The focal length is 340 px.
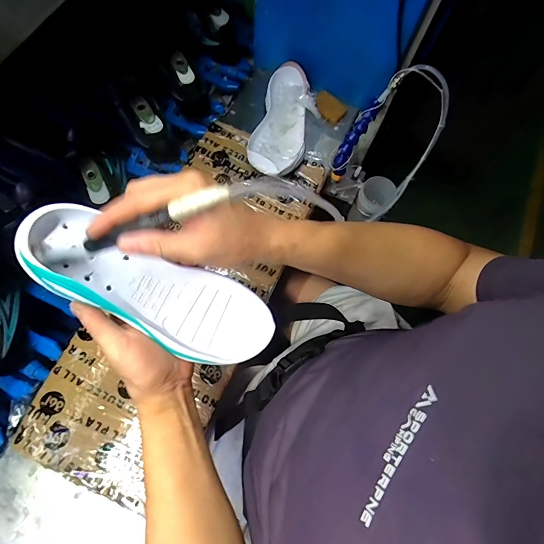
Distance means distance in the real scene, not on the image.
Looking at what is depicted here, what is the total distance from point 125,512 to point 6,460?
17.8 centimetres

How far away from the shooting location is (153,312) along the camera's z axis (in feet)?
1.108

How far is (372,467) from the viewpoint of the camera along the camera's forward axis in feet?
0.637

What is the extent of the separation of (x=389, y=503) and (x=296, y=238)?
0.200 m

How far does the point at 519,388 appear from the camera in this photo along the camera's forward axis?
0.592 feet

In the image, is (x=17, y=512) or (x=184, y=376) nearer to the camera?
(x=184, y=376)

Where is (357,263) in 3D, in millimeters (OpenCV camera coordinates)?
(83, -9, 333)

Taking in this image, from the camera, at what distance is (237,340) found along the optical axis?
362 mm

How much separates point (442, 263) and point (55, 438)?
1.754ft

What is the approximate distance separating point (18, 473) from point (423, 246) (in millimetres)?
587

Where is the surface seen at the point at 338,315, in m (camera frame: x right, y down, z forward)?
(0.086, 0.056, 0.443)

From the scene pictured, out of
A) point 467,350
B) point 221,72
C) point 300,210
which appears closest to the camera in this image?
point 467,350

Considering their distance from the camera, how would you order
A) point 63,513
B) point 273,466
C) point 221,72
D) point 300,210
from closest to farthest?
1. point 273,466
2. point 63,513
3. point 300,210
4. point 221,72

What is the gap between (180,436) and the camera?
32.7cm

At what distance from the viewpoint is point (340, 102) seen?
0.707 m

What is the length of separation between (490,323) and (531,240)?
1.184m

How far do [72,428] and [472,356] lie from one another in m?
0.503

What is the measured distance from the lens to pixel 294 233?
0.305 meters

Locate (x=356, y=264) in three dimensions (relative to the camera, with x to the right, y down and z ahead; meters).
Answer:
(0.083, -0.008, 0.334)

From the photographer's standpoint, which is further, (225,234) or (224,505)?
(224,505)

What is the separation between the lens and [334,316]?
0.437 meters

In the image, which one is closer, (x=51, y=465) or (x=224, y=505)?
(x=224, y=505)

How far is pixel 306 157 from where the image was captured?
641mm
